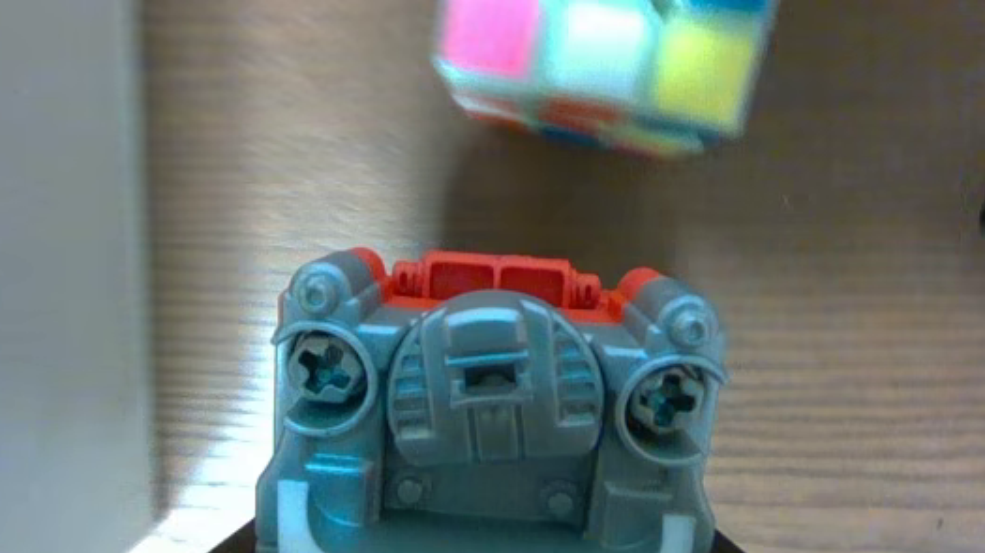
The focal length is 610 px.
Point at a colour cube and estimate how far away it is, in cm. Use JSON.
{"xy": [610, 74], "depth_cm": 10.7}
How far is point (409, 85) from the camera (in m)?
0.164
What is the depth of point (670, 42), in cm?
10.5
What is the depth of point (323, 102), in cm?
16.6
